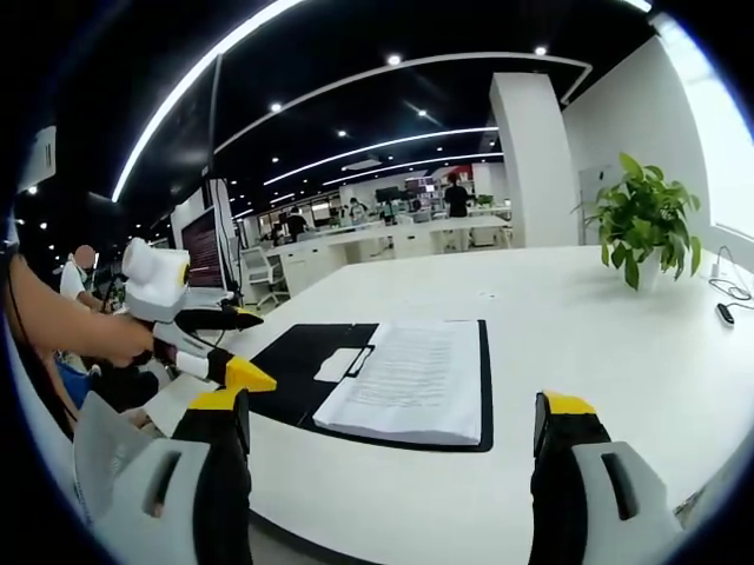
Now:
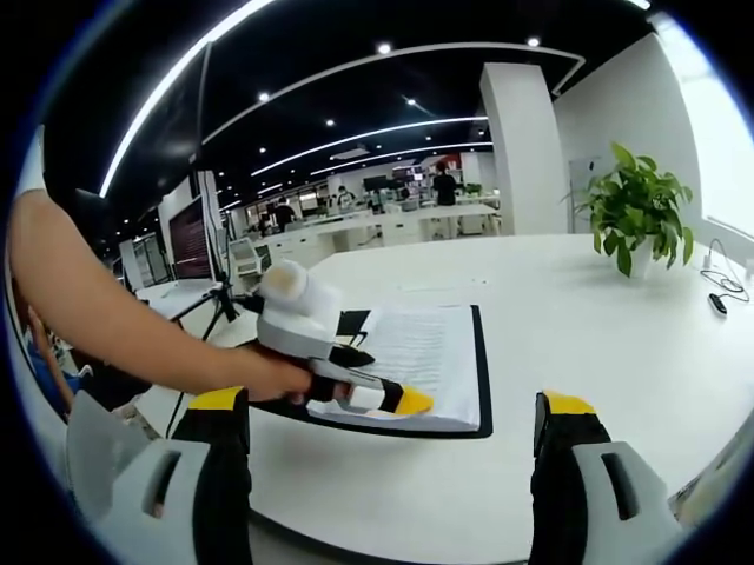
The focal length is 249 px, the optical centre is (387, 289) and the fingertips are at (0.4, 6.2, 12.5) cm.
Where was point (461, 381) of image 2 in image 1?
[464, 396]
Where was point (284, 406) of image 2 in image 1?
[290, 415]
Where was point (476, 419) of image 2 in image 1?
[477, 434]
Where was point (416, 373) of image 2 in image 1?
[421, 387]
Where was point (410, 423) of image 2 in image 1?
[413, 436]
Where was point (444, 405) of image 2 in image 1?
[447, 419]
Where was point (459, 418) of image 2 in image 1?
[461, 432]
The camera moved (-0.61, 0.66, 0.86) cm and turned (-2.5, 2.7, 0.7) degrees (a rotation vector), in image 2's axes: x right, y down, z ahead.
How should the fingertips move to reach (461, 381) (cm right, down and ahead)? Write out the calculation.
Same point in image 1: (464, 396)
Lens distortion: too large to triangulate
Estimated depth ≈ 28.7 cm
Right of the camera ≈ 9.3 cm
Down from the camera ≈ 11.6 cm
Offset = (right, down, depth) − fingertips = (9.3, 11.6, 28.7) − (0.4, 6.2, 12.5) = (8.9, 5.4, 16.2) cm
If I closed now, would that point be between the fingertips? no
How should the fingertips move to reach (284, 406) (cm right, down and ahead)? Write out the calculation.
Same point in image 1: (290, 415)
Lens distortion: too large to triangulate
Estimated depth ≈ 30.8 cm
Right of the camera ≈ -14.7 cm
Down from the camera ≈ 16.9 cm
Offset = (right, down, depth) − fingertips = (-14.7, 16.9, 30.8) − (0.4, 6.2, 12.5) = (-15.1, 10.7, 18.3) cm
If I closed now, would that point be between the fingertips? no
